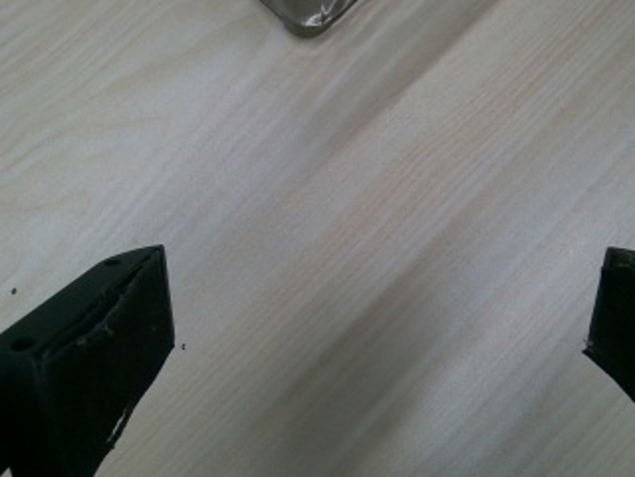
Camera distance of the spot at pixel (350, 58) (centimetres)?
16
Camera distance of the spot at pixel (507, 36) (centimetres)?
16
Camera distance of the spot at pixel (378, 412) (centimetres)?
14
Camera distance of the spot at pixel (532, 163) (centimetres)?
15
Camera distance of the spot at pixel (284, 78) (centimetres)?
16
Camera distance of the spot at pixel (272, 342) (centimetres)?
15
